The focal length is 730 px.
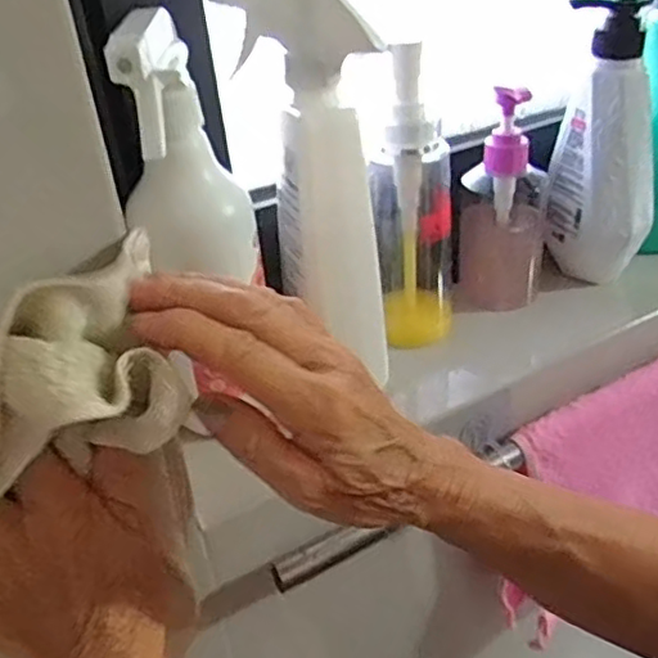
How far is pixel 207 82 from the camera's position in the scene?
1.439ft

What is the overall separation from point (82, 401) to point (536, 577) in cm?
22.0

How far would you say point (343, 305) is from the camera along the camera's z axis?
440 mm

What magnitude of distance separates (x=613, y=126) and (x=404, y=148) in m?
0.160

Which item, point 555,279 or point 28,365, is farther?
point 555,279

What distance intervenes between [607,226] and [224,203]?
0.296 meters

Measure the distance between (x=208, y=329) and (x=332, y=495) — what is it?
80mm

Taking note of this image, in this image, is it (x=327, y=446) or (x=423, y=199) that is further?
(x=423, y=199)

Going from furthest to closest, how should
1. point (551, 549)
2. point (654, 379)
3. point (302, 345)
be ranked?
1. point (654, 379)
2. point (551, 549)
3. point (302, 345)

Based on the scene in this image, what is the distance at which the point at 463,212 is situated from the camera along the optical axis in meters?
0.523

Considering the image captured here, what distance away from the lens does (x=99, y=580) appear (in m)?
0.307

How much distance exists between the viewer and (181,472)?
356mm

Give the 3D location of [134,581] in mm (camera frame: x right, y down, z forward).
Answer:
(-82, 107, 312)

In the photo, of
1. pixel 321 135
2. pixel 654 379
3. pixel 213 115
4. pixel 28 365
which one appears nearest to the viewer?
pixel 28 365

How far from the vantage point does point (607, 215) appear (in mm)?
525

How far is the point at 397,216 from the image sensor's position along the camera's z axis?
1.586 ft

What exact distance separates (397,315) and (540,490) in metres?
0.209

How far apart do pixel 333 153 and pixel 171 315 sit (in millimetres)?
160

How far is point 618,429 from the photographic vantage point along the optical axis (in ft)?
1.664

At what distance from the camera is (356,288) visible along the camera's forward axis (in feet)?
1.429

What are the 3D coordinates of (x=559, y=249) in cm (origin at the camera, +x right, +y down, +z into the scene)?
(18.4, -6.3, 56.8)

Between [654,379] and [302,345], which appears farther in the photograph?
[654,379]

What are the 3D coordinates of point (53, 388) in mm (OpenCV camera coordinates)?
(-93, 20, 252)
